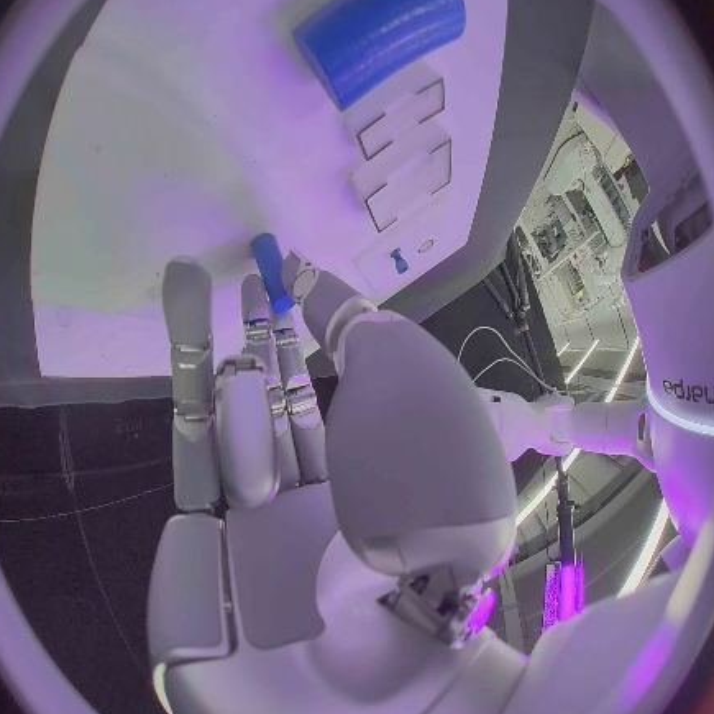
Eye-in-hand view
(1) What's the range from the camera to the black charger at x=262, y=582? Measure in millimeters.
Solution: This image doesn't seem to have a black charger in it.
(2) Is there a small blue pin in this image? Return a boolean.
Solution: true
